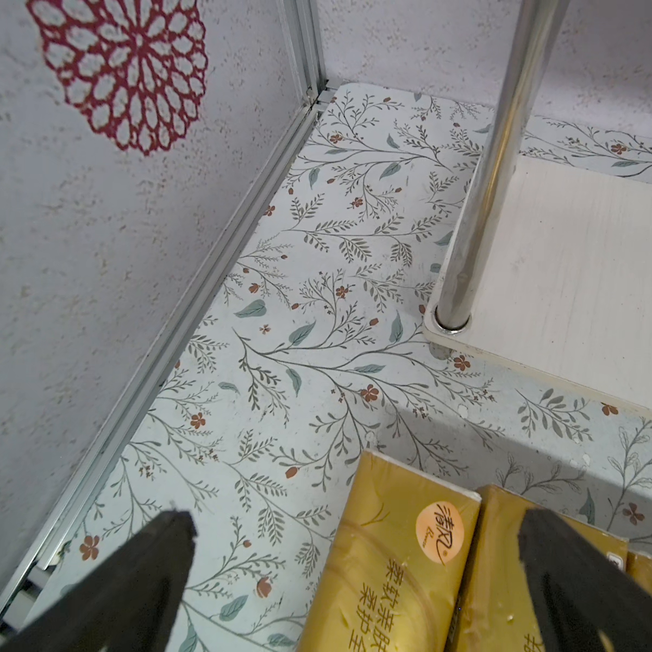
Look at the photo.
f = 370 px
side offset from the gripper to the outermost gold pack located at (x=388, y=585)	0.5in to the right
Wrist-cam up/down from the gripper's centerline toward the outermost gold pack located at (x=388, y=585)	Down
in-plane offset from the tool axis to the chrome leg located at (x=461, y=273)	2.3in to the right, then 0.5in up
